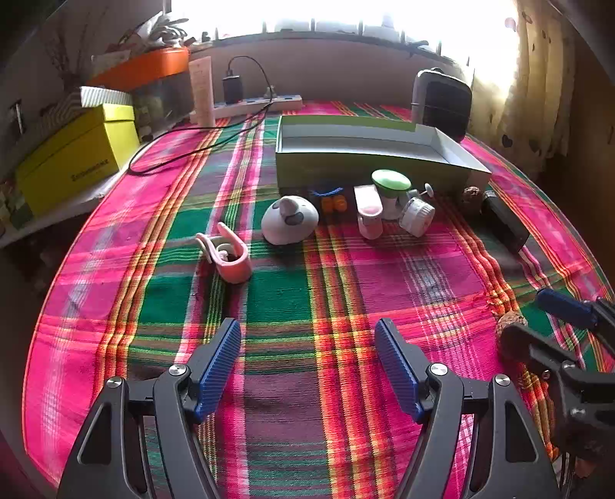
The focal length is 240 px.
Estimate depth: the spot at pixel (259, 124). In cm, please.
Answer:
36.1 cm.
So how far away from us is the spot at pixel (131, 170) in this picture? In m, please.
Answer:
0.266 m.
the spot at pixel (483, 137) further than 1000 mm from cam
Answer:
No.
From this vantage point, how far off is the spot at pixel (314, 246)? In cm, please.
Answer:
16.4 cm.
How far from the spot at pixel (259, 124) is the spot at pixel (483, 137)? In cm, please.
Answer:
79.8 cm.
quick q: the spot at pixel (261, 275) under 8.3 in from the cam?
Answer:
Yes.
